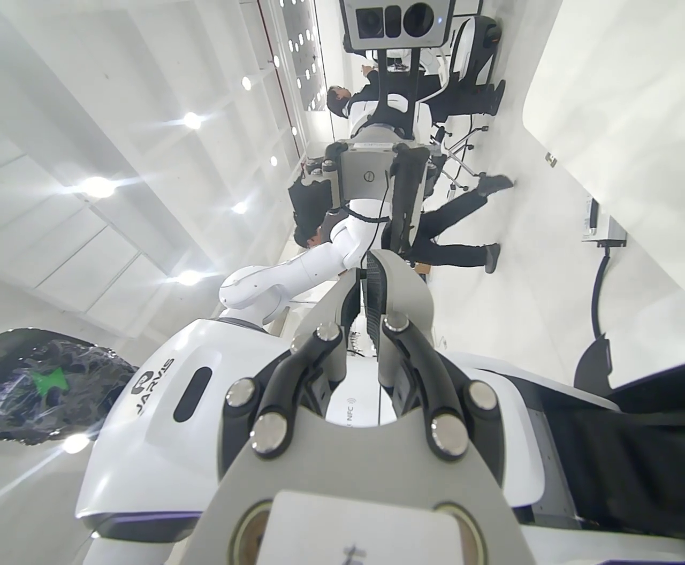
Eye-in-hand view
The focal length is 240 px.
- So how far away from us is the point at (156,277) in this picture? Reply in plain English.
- The point at (156,277) sits about 3.73 meters away.
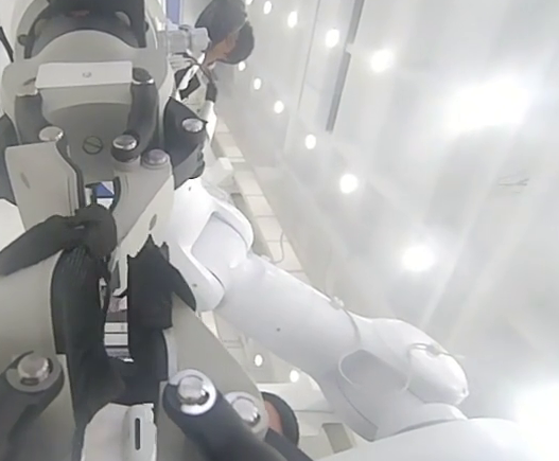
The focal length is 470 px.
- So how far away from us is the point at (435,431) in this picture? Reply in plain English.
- The point at (435,431) sits about 0.46 meters away.
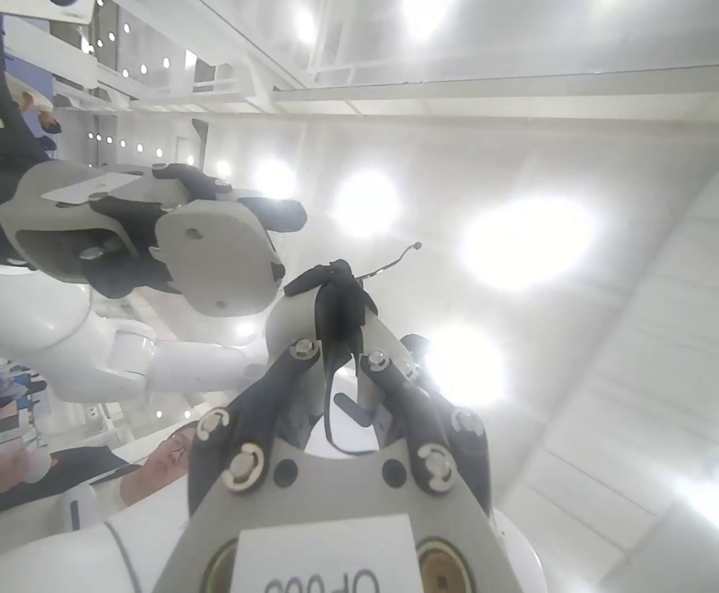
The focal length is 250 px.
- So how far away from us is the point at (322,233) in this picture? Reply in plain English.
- The point at (322,233) sits about 5.89 meters away.
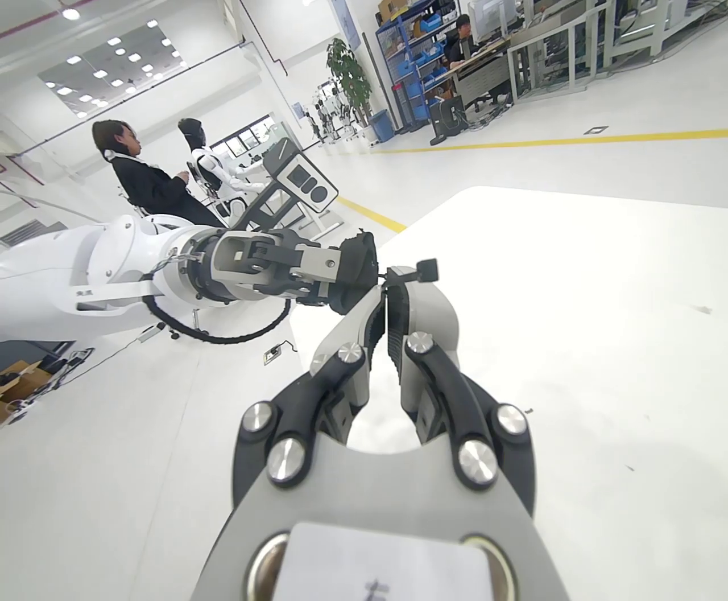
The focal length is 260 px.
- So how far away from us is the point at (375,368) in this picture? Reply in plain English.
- The point at (375,368) sits about 0.37 meters away.
